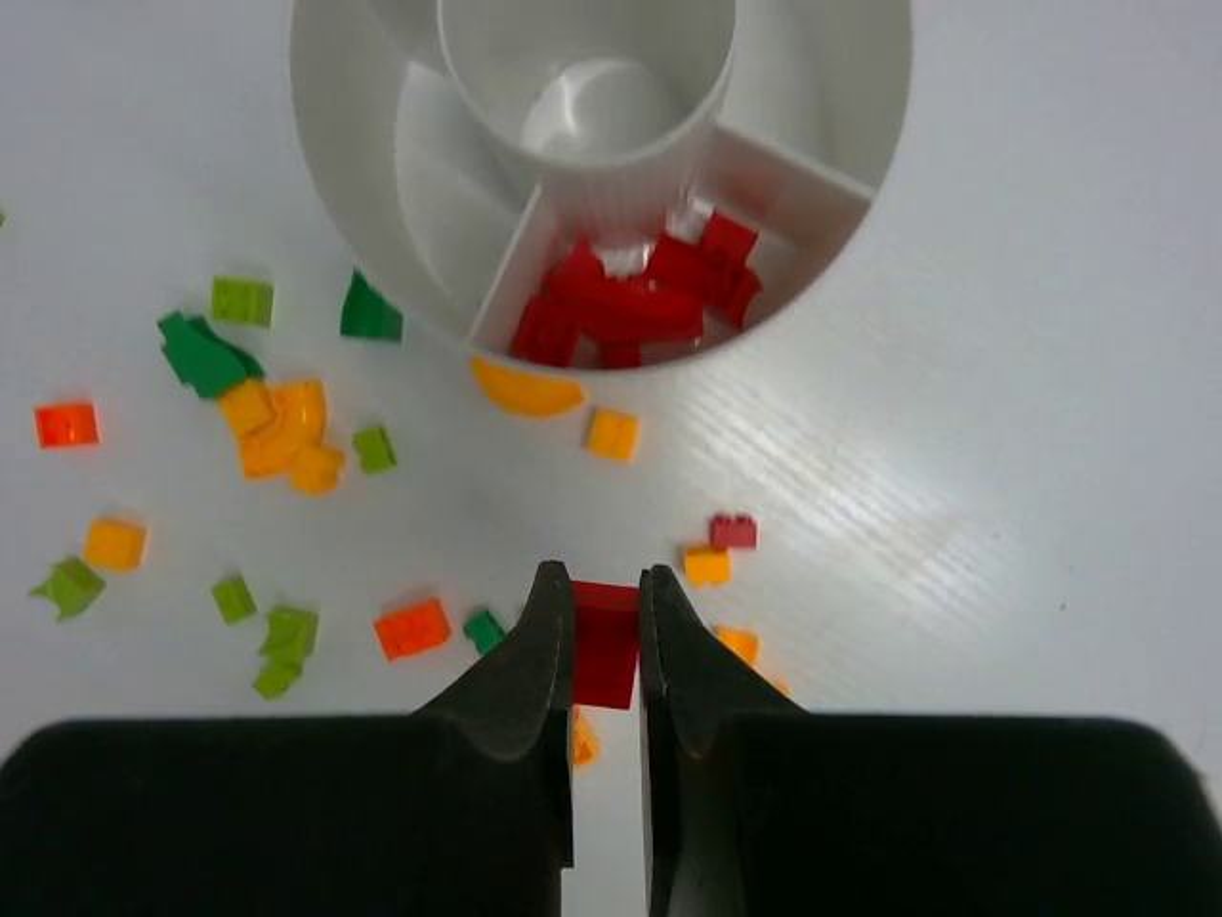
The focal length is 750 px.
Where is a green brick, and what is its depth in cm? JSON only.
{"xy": [291, 625], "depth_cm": 27.9}
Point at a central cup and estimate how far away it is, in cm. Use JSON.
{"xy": [596, 96], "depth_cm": 24.2}
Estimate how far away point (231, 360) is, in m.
0.26
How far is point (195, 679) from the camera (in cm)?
28.9
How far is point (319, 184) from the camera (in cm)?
18.1
